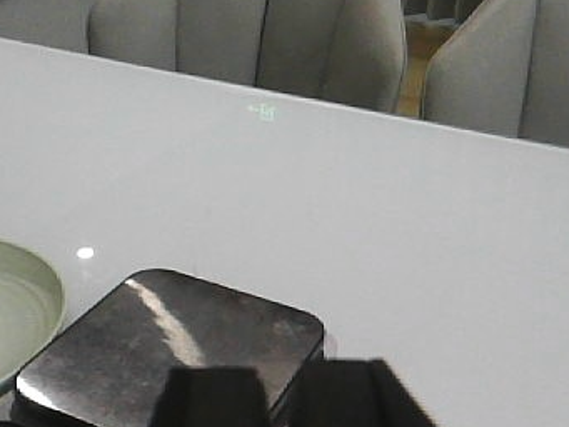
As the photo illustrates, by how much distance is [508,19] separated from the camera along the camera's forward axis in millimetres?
1089

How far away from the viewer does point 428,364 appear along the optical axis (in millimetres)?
525

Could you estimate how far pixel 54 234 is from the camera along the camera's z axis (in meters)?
0.64

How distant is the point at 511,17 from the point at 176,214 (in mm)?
619

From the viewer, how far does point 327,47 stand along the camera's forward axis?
1.19 meters

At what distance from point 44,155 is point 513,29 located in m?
0.65

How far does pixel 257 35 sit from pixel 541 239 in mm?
709

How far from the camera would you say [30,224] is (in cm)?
65.4

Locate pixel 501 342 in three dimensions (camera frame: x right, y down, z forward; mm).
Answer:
(143, 85, 549)

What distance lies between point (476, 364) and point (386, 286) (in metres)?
0.10

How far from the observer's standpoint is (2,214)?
0.67m

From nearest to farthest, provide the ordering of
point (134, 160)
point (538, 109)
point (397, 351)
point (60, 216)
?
point (397, 351), point (60, 216), point (134, 160), point (538, 109)

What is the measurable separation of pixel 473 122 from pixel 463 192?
384mm

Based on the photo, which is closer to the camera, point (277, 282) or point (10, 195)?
point (277, 282)

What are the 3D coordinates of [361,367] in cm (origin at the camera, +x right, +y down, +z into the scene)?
(1.0, 2.1, 11.3)

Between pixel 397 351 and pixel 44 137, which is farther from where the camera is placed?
pixel 44 137

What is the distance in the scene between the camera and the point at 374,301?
584 millimetres

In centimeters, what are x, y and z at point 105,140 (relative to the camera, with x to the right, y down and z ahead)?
(-17.7, -7.2, 81.0)

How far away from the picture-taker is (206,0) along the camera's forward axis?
1.25 metres

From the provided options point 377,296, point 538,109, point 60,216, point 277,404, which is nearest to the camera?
point 277,404

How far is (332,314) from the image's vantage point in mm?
567

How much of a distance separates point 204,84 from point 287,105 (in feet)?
0.39

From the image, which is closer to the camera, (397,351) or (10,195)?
(397,351)
